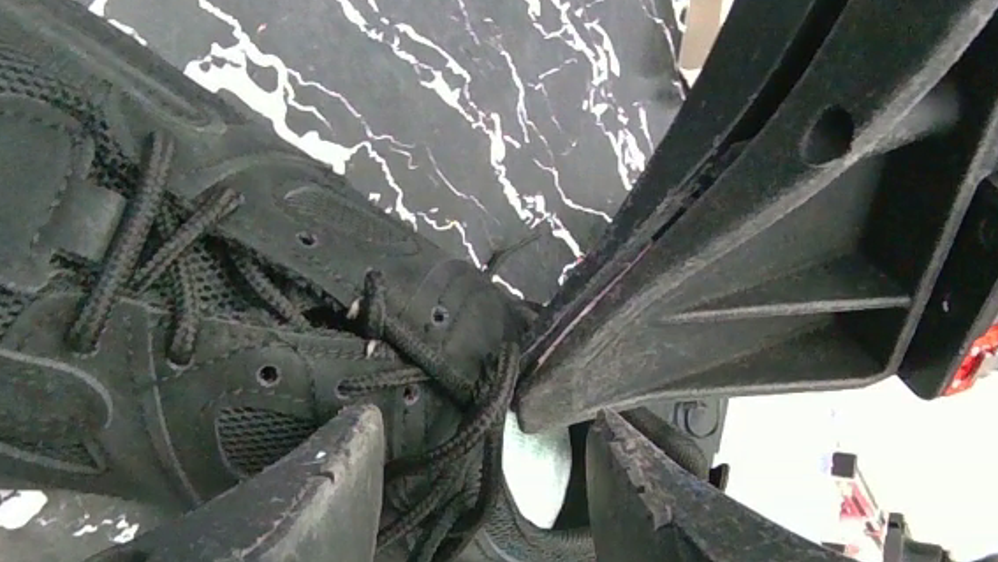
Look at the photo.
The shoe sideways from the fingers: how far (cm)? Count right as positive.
-6.2
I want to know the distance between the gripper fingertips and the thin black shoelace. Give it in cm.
2.9
